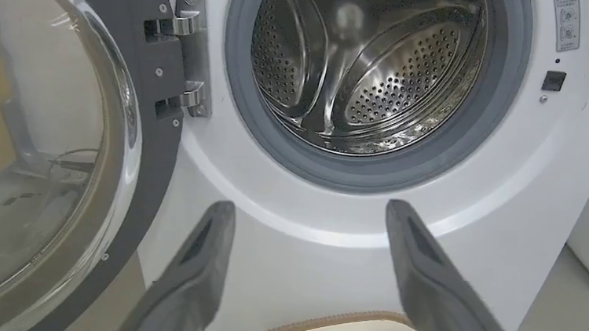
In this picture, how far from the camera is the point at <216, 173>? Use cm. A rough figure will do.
Looking through the camera, the point at <216, 173> is about 50 cm away.
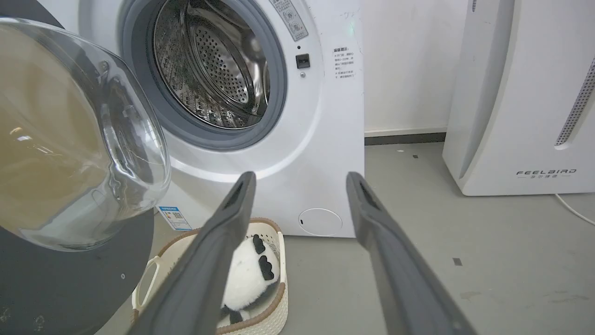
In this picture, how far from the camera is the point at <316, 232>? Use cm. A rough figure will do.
Looking through the camera, the point at <316, 232> is about 62 cm away.
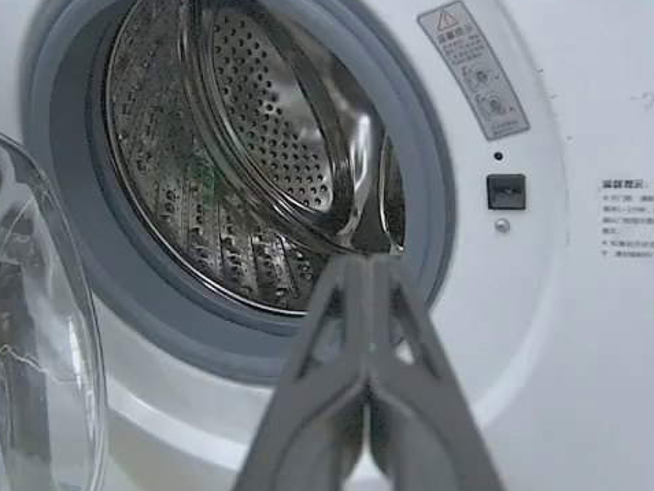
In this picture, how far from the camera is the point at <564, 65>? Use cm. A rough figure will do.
Looking through the camera, the point at <564, 65> is about 33 cm away.
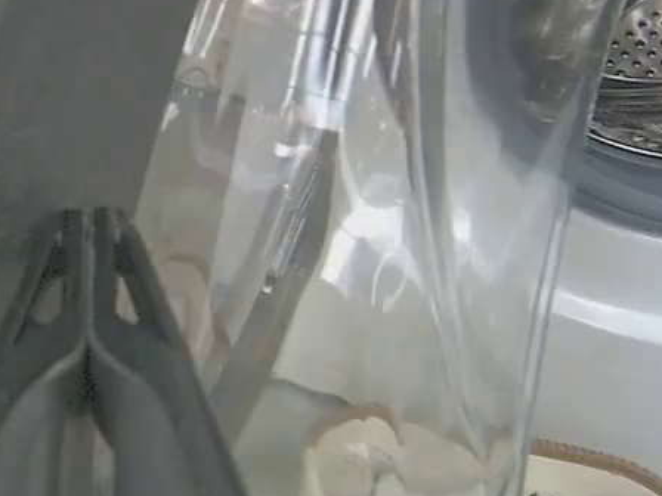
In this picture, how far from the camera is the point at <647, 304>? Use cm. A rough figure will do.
Looking through the camera, the point at <647, 304> is about 61 cm away.
